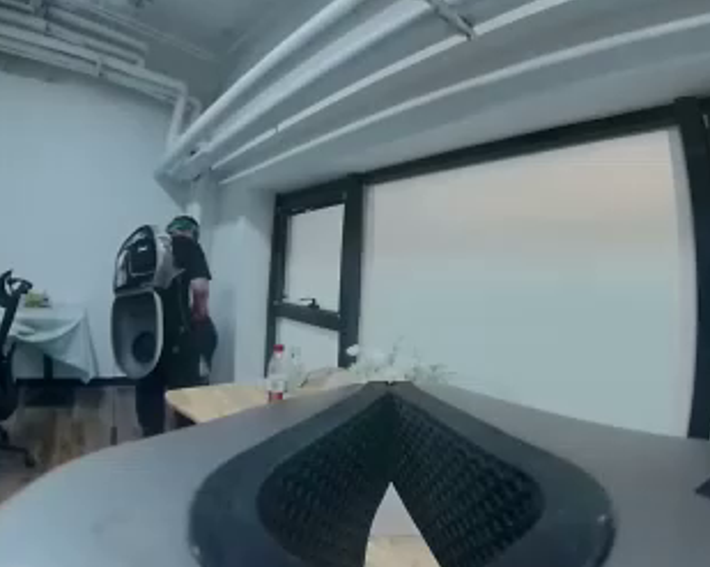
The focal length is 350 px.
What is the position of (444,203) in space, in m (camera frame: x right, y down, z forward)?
(0.423, -0.373, 1.566)

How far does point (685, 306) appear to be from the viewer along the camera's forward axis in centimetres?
86.7

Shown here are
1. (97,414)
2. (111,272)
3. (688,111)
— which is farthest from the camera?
(111,272)

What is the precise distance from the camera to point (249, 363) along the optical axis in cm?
252.0

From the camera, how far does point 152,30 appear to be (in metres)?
2.186

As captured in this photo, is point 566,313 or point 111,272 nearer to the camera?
point 566,313

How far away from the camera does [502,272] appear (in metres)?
1.367

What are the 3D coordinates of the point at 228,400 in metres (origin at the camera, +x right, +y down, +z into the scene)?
(-0.431, 0.411, 1.175)

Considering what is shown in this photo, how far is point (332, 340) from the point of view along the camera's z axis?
211.1 cm

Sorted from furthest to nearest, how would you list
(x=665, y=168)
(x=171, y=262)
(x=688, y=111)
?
(x=171, y=262)
(x=665, y=168)
(x=688, y=111)

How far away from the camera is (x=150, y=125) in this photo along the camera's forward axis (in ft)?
8.838

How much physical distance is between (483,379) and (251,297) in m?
1.698

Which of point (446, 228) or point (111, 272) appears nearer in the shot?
point (446, 228)

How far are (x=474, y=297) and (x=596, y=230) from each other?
572 millimetres

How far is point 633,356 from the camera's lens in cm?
100.0

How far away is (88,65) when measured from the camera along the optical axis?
2.004m

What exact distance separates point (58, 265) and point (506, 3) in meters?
3.228

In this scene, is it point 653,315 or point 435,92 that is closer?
point 653,315

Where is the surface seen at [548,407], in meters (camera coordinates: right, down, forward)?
(0.727, 0.503, 1.228)

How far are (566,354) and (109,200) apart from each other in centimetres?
327.7

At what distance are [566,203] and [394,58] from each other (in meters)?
0.851

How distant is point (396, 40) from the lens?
3.159ft

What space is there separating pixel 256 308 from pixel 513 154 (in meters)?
1.989
